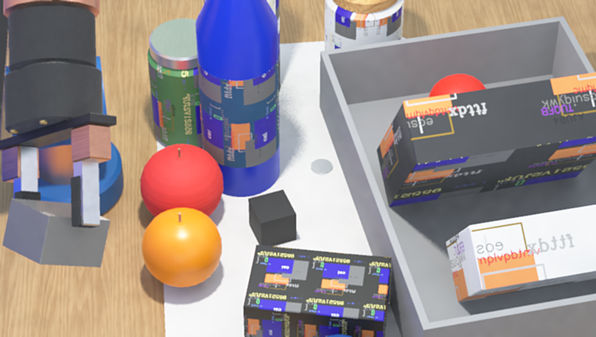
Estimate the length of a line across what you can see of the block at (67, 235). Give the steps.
Physical size ≈ 6.5 cm
Opposite edges: (6, 224), (105, 243)
Size in pixels = sqrt((105 - 6)^2 + (243 - 224)^2) = 101 px
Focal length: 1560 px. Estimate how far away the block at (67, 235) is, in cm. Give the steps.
Depth = focal length * physical size / size in pixels = 1560 * 6.5 / 101 = 100.4 cm
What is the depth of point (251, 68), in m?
1.429
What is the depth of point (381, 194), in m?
1.538
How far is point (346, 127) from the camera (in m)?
1.509
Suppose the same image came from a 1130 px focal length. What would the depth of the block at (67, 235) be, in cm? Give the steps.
Depth = focal length * physical size / size in pixels = 1130 * 6.5 / 101 = 72.7 cm
